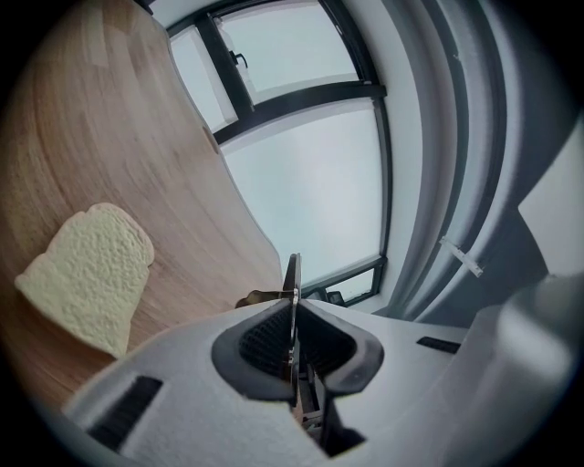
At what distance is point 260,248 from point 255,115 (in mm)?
717

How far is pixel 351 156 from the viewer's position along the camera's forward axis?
2.916 ft

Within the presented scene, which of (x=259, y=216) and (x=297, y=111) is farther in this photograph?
(x=259, y=216)

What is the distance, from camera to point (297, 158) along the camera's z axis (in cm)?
85.7

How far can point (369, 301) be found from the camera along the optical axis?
1934 millimetres

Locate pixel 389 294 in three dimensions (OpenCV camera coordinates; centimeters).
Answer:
(139.0, 88.4, 163.4)

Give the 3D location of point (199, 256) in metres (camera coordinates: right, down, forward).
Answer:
(-0.171, 0.045, 0.224)

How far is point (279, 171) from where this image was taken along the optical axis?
887mm

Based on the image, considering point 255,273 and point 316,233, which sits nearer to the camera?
point 255,273

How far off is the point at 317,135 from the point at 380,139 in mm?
508

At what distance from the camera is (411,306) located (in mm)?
1468

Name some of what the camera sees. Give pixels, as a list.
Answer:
- bread slice (87, 274)

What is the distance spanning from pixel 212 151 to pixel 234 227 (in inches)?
11.66

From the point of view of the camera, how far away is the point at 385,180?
98.9 centimetres

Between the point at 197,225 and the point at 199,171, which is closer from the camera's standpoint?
the point at 197,225

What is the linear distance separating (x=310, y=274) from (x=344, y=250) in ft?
1.515

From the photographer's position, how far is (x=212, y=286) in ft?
0.740

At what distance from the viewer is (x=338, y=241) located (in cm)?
131.1
